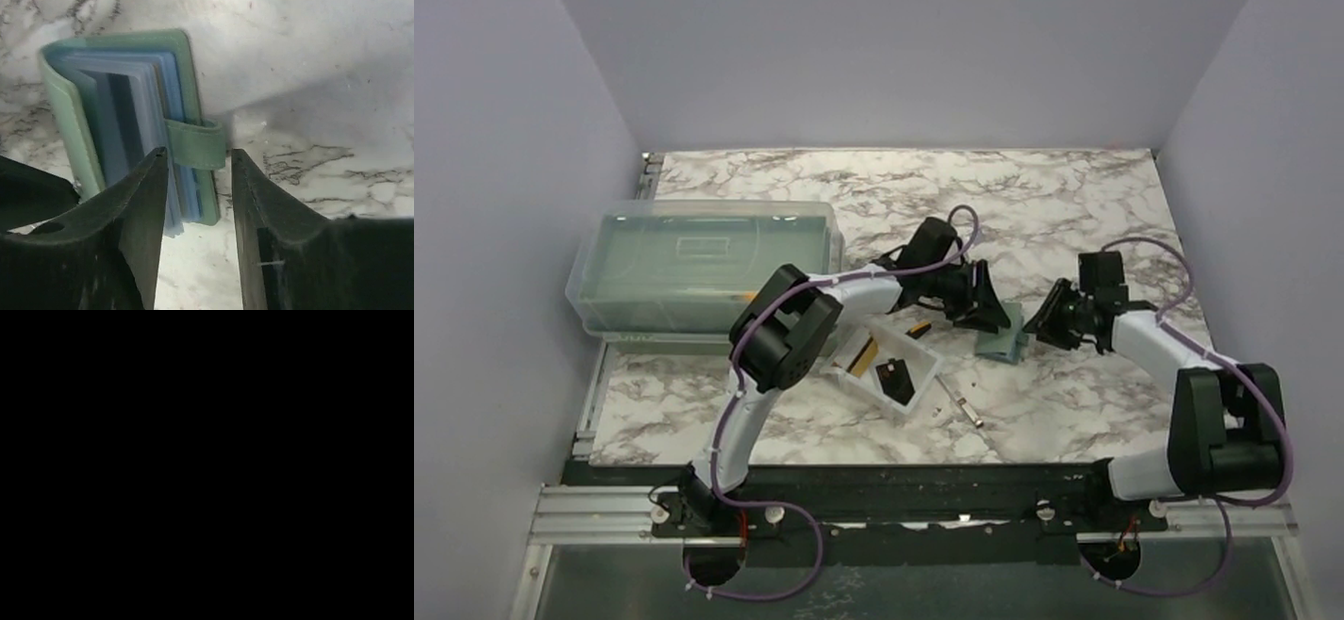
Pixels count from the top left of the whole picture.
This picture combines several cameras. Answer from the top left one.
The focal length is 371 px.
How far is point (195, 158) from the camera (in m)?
0.169
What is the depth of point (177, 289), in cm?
24.1
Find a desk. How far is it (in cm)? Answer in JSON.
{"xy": [361, 22], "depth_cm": 12.8}
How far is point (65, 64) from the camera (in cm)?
17.1
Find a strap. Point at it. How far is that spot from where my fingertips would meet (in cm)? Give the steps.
Where the fingertips would meet: pixel (198, 157), depth ≈ 14.9 cm
Strap: pixel (199, 137), depth ≈ 16.5 cm
Ahead = object depth - fingertip depth = 16.5 - 14.9 = 1.6 cm
Right of the fingertips ≈ 0.0 cm
Down from the fingertips ≈ -0.7 cm
Straight-line distance = sqrt(ahead^2 + right^2 + down^2) = sqrt(1.6^2 + 0.0^2 + (-0.7)^2) = 1.7 cm
